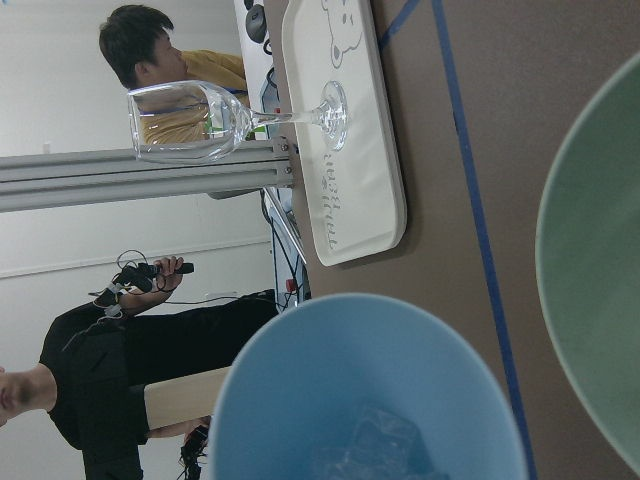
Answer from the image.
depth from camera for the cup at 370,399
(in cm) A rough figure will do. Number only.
18
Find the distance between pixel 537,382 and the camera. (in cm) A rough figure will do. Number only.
26
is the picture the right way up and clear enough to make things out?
it's turned sideways, but it's bright and clear enough to make out the main objects.
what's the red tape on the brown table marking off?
the tape on the table is actually blue, and it's not clear what it's marking.
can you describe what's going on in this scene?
a brown tabletop with tape lines holds a light blue container with clear chunks inside, a pale green round item and a white tray with a stemmed glass on it. behind the table are two people, one in a yellow top and one in black holding some gear with cables. there's also a metal frame post and plain white walls in the background.
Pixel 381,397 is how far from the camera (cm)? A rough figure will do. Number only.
17
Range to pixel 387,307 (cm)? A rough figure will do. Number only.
16
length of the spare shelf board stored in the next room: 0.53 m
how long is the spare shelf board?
the spare shelf board is 0.53 m long.
